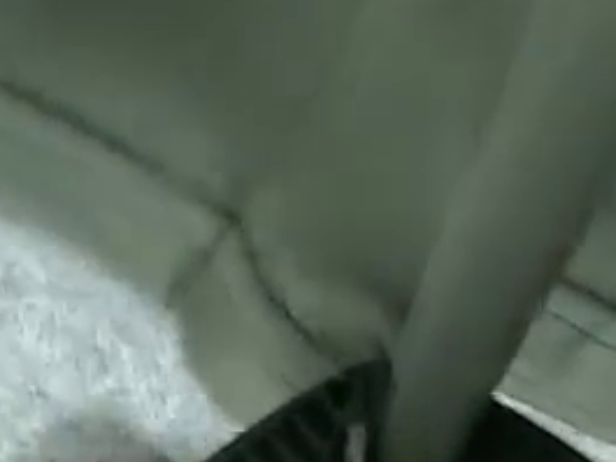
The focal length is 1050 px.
[request] Of pixel (24, 163) and pixel (3, 330), which lies nearer to the camera?
[reply] Pixel (24, 163)
[request] Tell me the distance between pixel (233, 428) and pixel (122, 428).
[reply] 2.0 centimeters
[request] Range to pixel (122, 428)?
[reply] 19.7 centimeters
[request] Give me the range from the camera to pixel (84, 347).
[reply] 19.2 centimeters
[request] Estimate depth: pixel (101, 312).
[reply] 18.8 centimeters
[request] i need the depth for pixel (233, 428)
[reply] 19.3 centimeters
[request] Measure the straight-line distance from pixel (101, 312) to pixel (84, 347).
[reply] 0.8 centimeters
